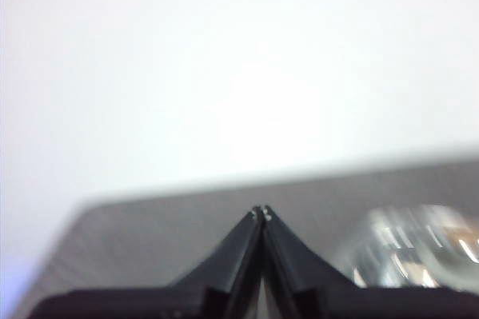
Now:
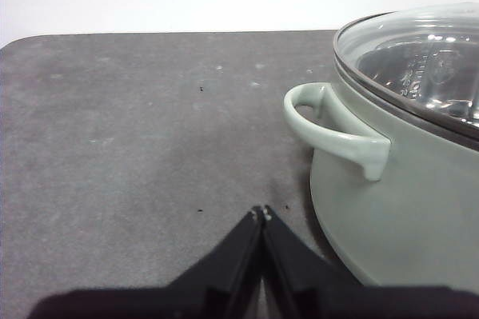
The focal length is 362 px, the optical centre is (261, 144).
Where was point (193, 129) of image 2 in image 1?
hidden
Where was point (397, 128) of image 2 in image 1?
out of view
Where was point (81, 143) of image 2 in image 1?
hidden
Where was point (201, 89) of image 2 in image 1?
hidden
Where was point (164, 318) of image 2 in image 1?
on the gripper
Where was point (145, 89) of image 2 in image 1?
[185, 254]
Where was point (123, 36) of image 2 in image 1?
[162, 194]
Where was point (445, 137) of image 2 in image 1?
out of view
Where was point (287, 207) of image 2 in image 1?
out of view
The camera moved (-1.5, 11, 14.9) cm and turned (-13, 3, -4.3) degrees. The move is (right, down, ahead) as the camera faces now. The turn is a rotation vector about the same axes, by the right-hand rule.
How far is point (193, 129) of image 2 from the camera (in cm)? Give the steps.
Match in image 1: hidden, so can't triangulate
Estimated depth ~ 41.5 cm
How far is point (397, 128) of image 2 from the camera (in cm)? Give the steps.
Match in image 1: out of view, so can't triangulate
Estimated depth ~ 17.3 cm
